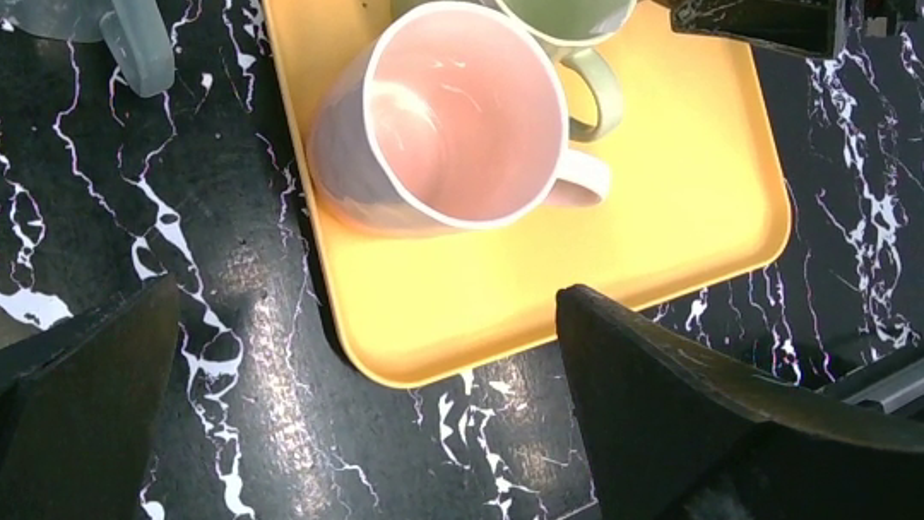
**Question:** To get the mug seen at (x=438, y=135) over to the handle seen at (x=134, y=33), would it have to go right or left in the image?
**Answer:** left

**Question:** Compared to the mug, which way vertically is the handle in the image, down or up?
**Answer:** up

